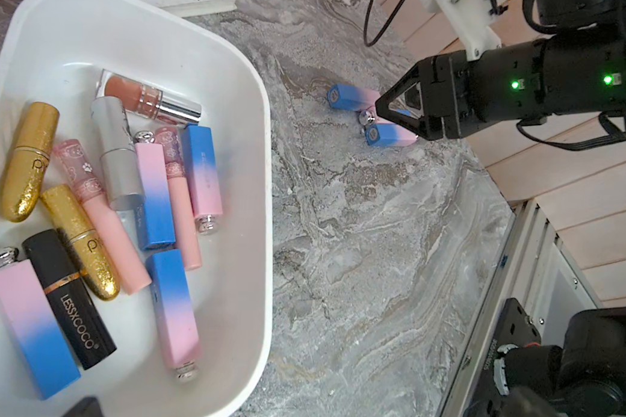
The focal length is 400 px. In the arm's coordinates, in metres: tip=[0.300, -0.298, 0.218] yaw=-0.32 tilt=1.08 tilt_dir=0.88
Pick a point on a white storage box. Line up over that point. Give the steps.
White storage box: pixel (80, 26)
Where the gripper would land: (124, 410)
Error right in the image ≈ -0.076 m
Error up in the image ≈ 0.210 m
Image right, in the arm's axes = (cos(yaw), sin(yaw)) = (cos(-0.32), sin(-0.32)) = (0.949, -0.315)
Image up, in the arm's axes = (-sin(yaw), cos(yaw)) = (0.315, 0.949)
Move = error right × image right + error up × image up = -0.076 × (0.949, -0.315) + 0.210 × (0.315, 0.949) = (-0.006, 0.223) m
Goal = tip + move = (0.300, -0.298) + (-0.006, 0.223) = (0.294, -0.075) m
Distance to move = √((-0.006)² + 0.223²) = 0.223 m
Lined up already (within 0.02 m)? 0.223 ≥ 0.02, so no
